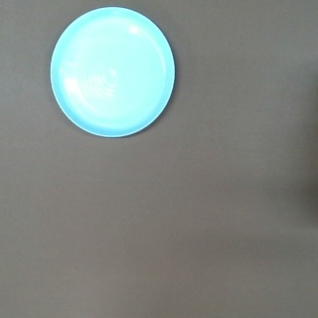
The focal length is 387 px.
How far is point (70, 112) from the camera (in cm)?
59.3
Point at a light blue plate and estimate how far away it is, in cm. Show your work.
Position in the image: (112, 73)
Opposite edges: (112, 7), (112, 137)
Span in the image = 137 − 7 = 130 px
True span ≈ 18.8 cm
Distance from the camera = focal length × true span ÷ span in the image = 387 × 18.8 ÷ 130 = 56.0 cm
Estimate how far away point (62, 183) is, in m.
0.628
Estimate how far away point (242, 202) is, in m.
0.618
